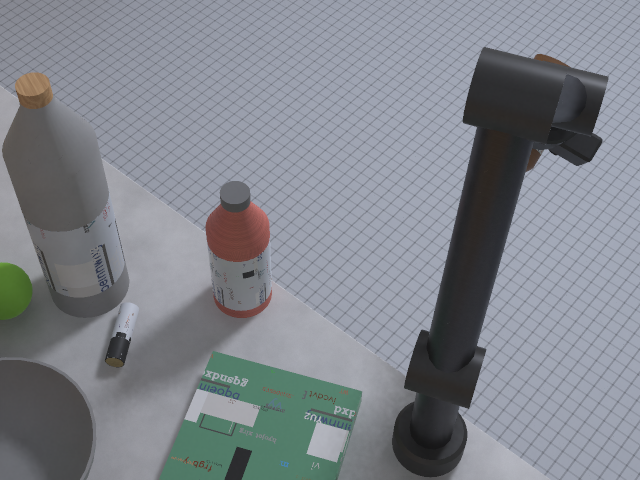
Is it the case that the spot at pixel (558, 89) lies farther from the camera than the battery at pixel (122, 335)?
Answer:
no
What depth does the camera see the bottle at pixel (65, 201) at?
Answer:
about 37.5 inches
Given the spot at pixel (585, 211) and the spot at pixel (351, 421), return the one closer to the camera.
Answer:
the spot at pixel (351, 421)
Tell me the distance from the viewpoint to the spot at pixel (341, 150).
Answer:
about 96.0 inches
